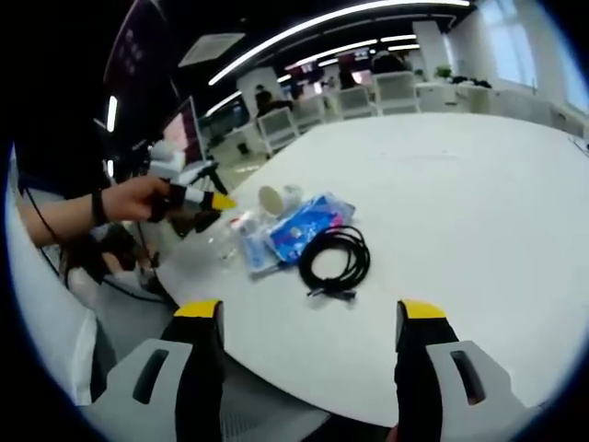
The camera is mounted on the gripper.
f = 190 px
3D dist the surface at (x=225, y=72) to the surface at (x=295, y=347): 4.966 m.
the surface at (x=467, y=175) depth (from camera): 0.317 m.
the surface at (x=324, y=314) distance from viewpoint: 0.226 m.
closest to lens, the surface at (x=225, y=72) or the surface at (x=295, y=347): The surface at (x=295, y=347).
